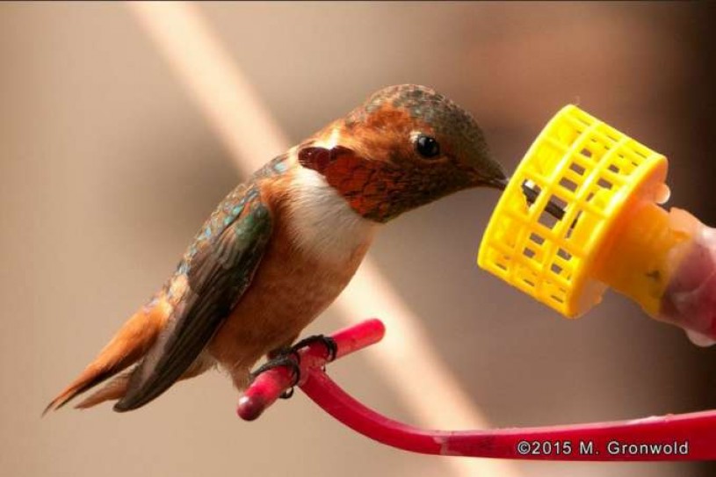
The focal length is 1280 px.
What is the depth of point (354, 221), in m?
0.192
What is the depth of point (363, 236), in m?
0.194
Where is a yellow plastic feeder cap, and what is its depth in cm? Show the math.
Location: (583, 218)
Edge pixels: (553, 307), (611, 128)
Apparent size = sqrt((611 - 553)^2 + (307 - 128)^2) = 188 px
Real size ≈ 2.4 cm
Distance from the camera = focal length * real size / apparent size = 1280 * 2.4 / 188 = 16.3 cm
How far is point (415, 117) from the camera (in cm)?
17.8
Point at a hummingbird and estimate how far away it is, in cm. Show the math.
Location: (291, 242)
Edge pixels: (45, 411), (459, 109)
Apparent size = sqrt((459 - 45)^2 + (411 - 109)^2) = 512 px
Real size ≈ 7.7 cm
Distance from the camera = focal length * real size / apparent size = 1280 * 7.7 / 512 = 19.2 cm
